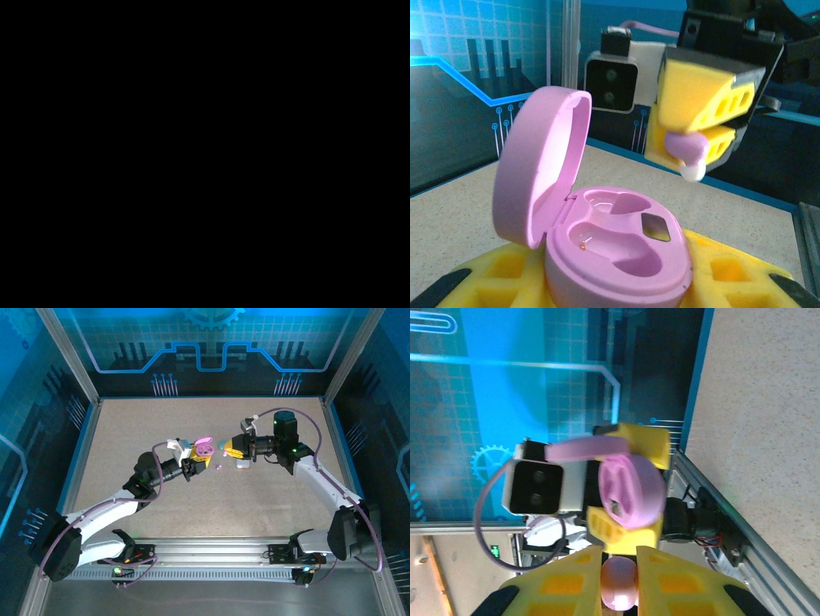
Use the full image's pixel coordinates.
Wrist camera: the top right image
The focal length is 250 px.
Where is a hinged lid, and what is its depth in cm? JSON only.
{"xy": [535, 176], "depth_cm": 5.0}
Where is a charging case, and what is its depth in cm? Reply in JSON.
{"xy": [618, 253], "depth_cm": 6.5}
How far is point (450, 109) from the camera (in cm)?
54.2
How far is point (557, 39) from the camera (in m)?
0.751
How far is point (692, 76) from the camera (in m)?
0.117
